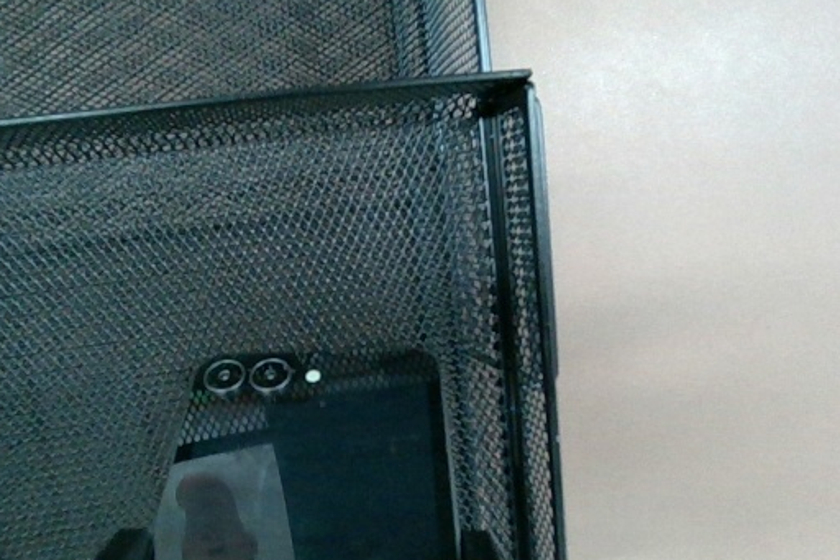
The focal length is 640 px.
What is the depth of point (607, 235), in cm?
33.2
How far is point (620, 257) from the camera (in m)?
0.335
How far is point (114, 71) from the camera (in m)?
0.290
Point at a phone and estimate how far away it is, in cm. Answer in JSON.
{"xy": [307, 527], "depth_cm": 15.7}
